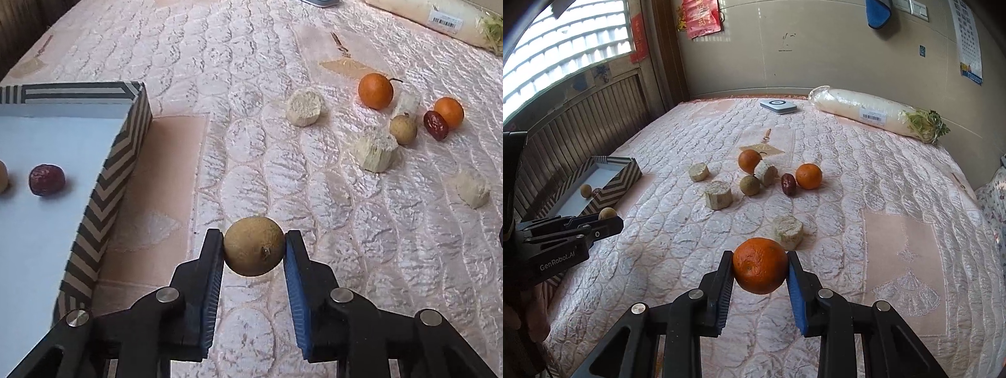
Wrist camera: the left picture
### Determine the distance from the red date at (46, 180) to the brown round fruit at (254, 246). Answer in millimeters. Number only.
154

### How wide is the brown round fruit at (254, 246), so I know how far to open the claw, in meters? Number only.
0.023

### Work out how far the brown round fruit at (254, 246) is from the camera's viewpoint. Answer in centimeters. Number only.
10.7

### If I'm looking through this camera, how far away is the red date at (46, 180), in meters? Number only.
0.168

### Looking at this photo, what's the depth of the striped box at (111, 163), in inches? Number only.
6.3

